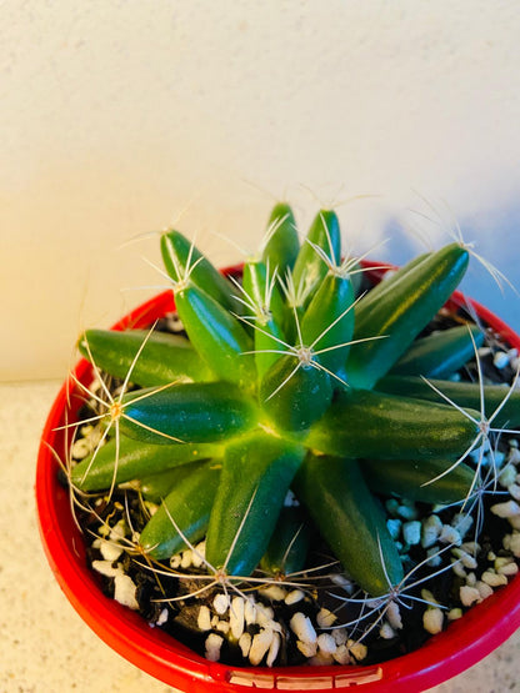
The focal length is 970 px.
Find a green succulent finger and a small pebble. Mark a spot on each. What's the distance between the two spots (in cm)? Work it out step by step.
Green succulent finger: at (391, 427), depth ~ 17.8 cm
Small pebble: at (236, 617), depth ~ 19.1 cm
Gap across the image ~ 4.8 cm
Depth gap = 19.1 - 17.8 = 1.3 cm
Straight-line distance = sqrt(gap across the image**2 + depth gap**2) = sqrt(4.8**2 + 1.3**2) = 5.0 cm
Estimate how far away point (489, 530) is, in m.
0.205
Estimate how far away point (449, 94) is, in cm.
24.9
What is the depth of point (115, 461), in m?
0.195
